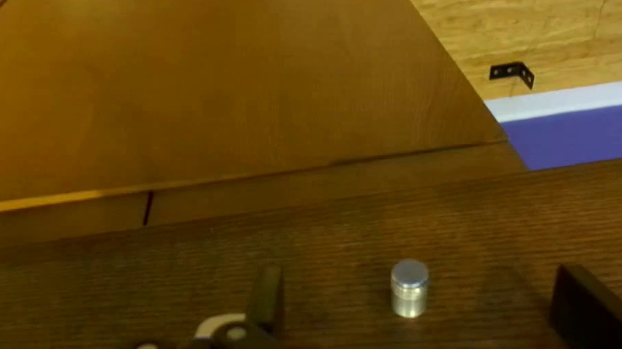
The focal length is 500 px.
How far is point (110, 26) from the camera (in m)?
0.834
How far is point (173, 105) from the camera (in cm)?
61.0
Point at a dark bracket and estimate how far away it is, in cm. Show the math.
Pixel: (512, 69)
Edges: (490, 67), (534, 77)
Apparent size = √((534 - 490)² + (77 - 67)²) = 45 px
True size ≈ 11.5 cm
Distance from the camera = focal length · true size / apparent size = 500 · 11.5 / 45 = 127.8 cm
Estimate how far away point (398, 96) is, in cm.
59.4
